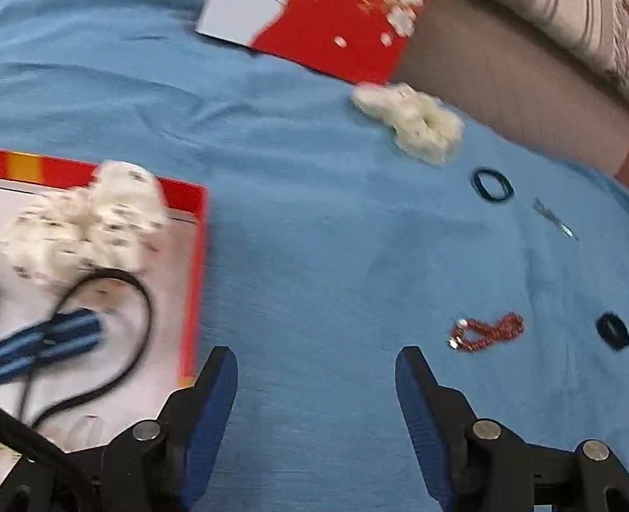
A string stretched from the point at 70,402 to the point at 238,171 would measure one hundred eighty-nine millimetres.
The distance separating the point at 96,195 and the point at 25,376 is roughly ninety-four millimetres.
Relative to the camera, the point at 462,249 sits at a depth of three hundred one millimetres.
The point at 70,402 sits one hundred thirty-five millimetres from the camera.
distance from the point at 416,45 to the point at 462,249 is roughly three hundred thirty-six millimetres
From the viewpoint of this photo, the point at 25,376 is one hundred thirty-three millimetres away.
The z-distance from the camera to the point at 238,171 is two hundred sixty-six millimetres.
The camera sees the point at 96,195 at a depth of one hundred sixty-six millimetres.
